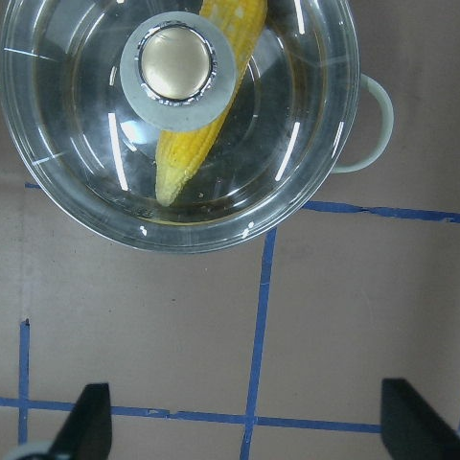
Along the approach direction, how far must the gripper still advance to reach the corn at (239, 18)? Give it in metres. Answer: The corn at (239, 18): 0.191 metres.
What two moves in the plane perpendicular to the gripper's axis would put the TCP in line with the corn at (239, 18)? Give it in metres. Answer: You'd move 0.009 metres right and 0.194 metres up.
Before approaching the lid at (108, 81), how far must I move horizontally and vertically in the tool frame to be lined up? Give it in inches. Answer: It's 4.0 inches left and 6.3 inches up in the gripper's frame.
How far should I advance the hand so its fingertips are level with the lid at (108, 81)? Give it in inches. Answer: Approximately 9.8 inches.
